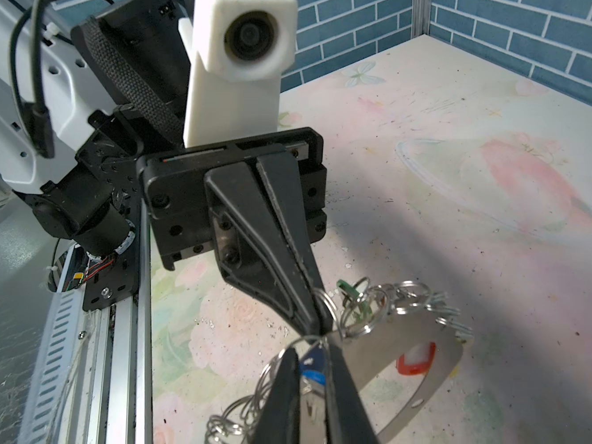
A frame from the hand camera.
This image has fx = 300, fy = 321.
- how far to the blue key seen at [313, 365] from the fingertips
(Unit: inches)
- 0.7in
